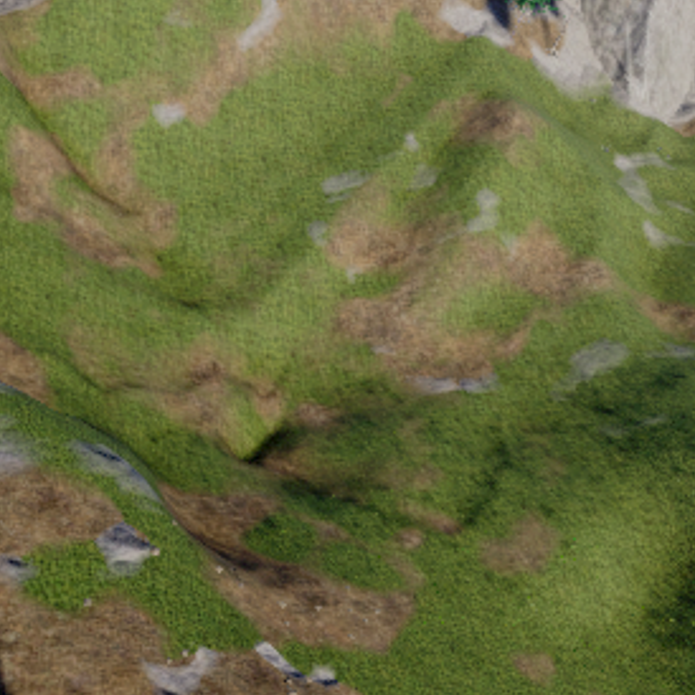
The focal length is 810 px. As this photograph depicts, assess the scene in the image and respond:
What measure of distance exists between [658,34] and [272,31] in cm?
3196

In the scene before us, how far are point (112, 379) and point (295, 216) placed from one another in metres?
18.1

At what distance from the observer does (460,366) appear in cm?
4673

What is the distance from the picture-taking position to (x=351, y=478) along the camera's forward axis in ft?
124

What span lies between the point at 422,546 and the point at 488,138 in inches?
1236

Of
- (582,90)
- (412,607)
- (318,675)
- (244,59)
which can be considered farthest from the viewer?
(582,90)

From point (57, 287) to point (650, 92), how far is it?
51908 mm

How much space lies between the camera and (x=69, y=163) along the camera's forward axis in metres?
46.6

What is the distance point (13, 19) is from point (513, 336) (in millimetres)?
34775

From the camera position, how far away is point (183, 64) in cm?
5283

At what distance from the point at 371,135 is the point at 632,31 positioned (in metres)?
26.4

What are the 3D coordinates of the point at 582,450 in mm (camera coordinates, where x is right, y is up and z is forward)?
(11764, -5408, 42004)

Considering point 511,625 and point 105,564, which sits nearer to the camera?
point 105,564

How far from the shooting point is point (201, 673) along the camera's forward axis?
21453mm

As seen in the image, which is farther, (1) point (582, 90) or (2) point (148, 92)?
(1) point (582, 90)

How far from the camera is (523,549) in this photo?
35.3 metres

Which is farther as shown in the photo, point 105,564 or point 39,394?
point 39,394

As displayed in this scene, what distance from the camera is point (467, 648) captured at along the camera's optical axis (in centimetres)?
3006

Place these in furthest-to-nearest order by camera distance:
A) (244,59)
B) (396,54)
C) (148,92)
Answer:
(396,54)
(244,59)
(148,92)

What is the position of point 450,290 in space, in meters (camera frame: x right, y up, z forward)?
(5.87, 3.12, 49.38)

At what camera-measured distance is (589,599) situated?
34517 millimetres

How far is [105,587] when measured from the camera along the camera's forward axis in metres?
22.3

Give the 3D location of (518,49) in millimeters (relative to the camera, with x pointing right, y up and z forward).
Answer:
(12426, 21771, 65114)
